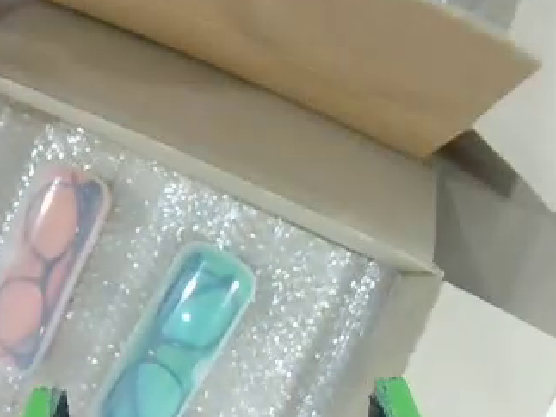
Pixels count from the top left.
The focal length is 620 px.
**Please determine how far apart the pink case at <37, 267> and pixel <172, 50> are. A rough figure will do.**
19 cm

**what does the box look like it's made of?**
it looks like brown cardboard.

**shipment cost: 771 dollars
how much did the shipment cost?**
the shipment cost 771 dollars.

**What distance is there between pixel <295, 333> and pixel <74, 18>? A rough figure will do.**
29 cm

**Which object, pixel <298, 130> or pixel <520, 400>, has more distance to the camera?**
pixel <298, 130>

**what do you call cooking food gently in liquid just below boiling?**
simmering

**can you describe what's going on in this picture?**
an open cardboard box is seen from above, with bubble wrap inside it. two clear-topped cases holding glasses lie on the wrap, one pinkish and one teal. bright green tips, probably the gripper's, poke in along the bottom edge.

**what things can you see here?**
there's an open cardboard box, bubble wrap, two cases with glasses in them, and a couple of green tips at the bottom.

